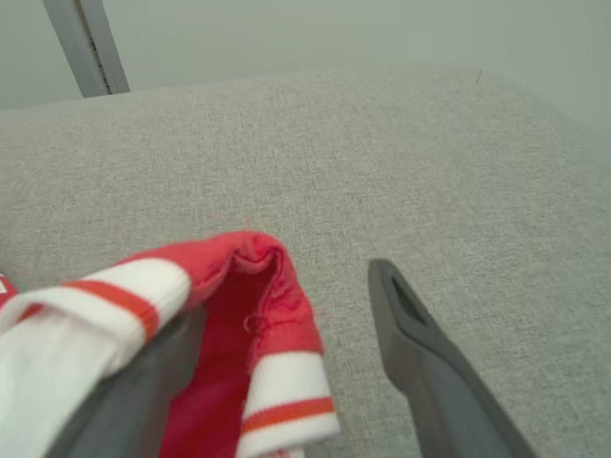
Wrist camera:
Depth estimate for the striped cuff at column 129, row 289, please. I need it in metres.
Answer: 0.071 metres
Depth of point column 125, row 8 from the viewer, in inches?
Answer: 20.9 inches
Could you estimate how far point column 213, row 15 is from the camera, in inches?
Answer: 22.0 inches
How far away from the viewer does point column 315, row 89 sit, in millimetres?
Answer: 316 millimetres
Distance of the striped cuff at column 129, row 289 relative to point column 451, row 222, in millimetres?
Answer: 169 millimetres
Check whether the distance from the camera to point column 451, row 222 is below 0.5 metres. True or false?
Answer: true
